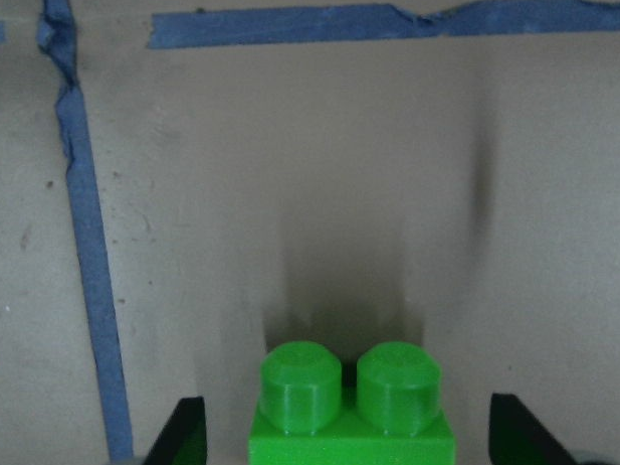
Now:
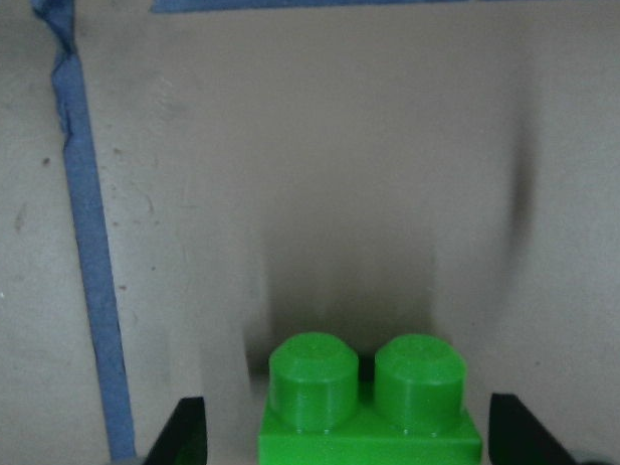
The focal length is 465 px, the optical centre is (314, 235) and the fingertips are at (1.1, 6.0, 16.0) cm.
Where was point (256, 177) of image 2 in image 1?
[245, 197]
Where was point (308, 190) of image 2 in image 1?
[294, 209]
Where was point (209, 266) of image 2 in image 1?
[202, 280]
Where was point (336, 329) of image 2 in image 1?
[320, 337]
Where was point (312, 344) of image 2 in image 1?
[297, 352]
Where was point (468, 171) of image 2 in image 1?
[435, 185]
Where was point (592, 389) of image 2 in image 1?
[562, 392]
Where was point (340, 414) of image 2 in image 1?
[325, 417]
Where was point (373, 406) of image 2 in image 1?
[355, 408]
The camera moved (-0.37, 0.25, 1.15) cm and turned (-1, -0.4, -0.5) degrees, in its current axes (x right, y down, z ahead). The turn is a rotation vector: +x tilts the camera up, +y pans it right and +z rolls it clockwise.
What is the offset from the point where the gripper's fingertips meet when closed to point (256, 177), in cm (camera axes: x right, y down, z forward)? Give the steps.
In image 1: (245, 197)
Lens distortion: small, but there's too little parallax to triangulate reliably
Estimated depth ≈ 14.3 cm
Right of the camera = (x - centre x) * depth / focal length = (256 - 314) * 14.3 / 465 = -1.8 cm
Down from the camera = (y - centre y) * depth / focal length = (177 - 235) * 14.3 / 465 = -1.8 cm
Offset = (right, down, depth) - fingertips = (-1.8, -1.8, 14.3) - (1.1, 6.0, 16.0) = (-2.9, -7.8, -1.7) cm
Is that point where the fingertips would close? no
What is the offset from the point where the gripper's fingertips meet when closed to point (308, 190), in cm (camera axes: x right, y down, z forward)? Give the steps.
In image 1: (294, 209)
Lens distortion: small
With the camera's turn undone = (294, 209) rotated by (1, 0.4, 0.5) degrees = (297, 201)
Parallax in x = 297 - 308 = -11 px
Pixels from centre = 297 - 314 = -17 px
Depth = (focal length * move right - pixels from centre * move ahead) / parallax = (465 * (-0.37) - (-17) * 1.15) / (-11) = (-172.05 - (-19.55)) / (-11) = -152.5 / (-11) = 13.9 cm
Right of the camera = (x - centre x) * depth / focal length = (308 - 314) * 13.9 / 465 = -0.2 cm
Down from the camera = (y - centre y) * depth / focal length = (190 - 235) * 13.9 / 465 = -1.3 cm
Offset = (right, down, depth) - fingertips = (-0.2, -1.3, 13.9) - (1.1, 6.0, 16.0) = (-1.3, -7.3, -2.1) cm
Is that point where the fingertips would close? no
